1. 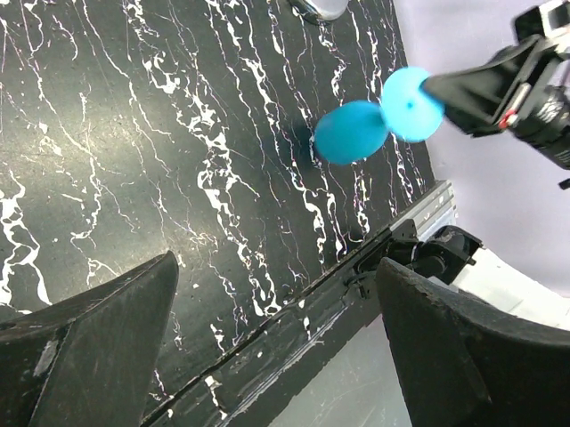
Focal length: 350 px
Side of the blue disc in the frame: right.
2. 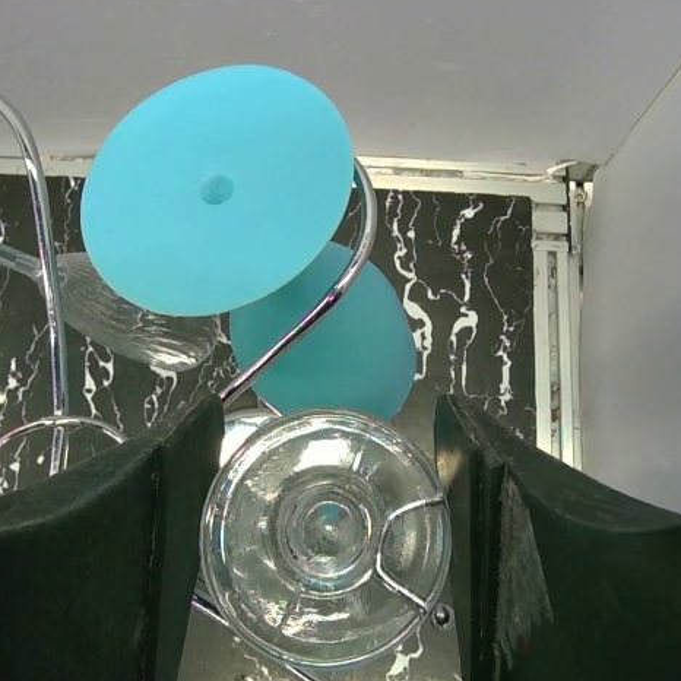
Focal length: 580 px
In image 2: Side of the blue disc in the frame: left.
